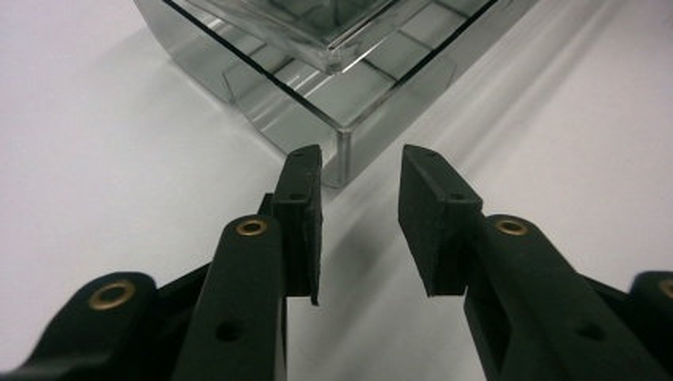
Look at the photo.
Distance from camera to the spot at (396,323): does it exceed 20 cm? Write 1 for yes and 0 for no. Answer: 0
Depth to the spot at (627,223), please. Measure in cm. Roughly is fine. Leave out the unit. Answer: 13
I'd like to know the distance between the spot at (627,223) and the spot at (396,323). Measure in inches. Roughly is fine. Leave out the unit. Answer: 4
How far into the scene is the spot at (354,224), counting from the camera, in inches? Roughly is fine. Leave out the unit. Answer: 5
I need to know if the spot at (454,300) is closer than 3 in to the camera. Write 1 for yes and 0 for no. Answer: 0
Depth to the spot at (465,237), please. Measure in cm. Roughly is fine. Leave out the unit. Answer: 8
